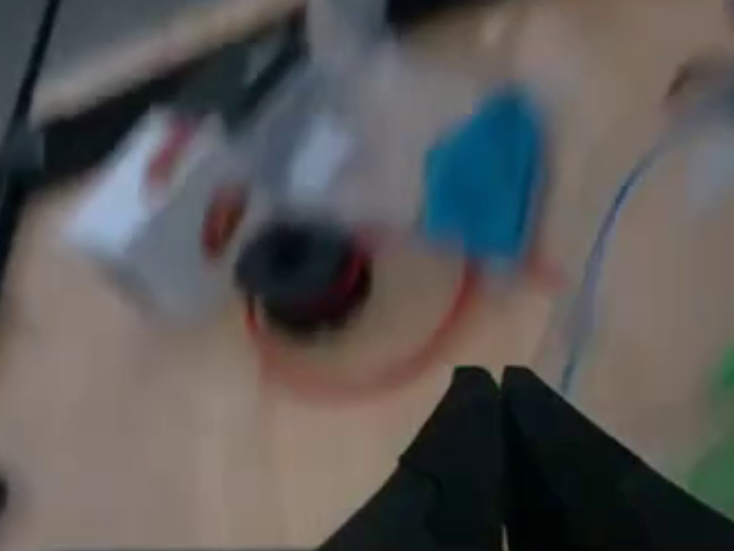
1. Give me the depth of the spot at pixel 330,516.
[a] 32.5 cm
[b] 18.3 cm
a
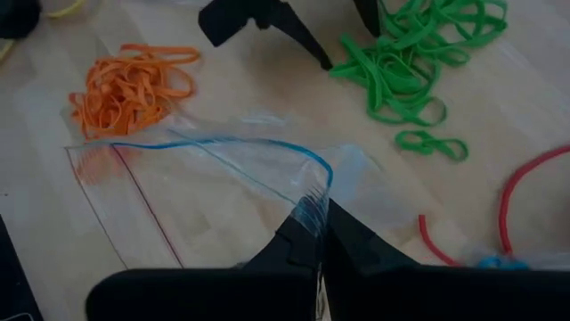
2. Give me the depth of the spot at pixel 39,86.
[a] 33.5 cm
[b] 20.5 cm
a
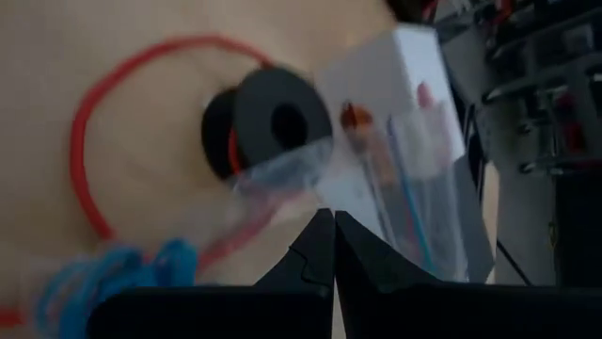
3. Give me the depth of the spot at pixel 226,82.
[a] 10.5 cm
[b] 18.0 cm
b
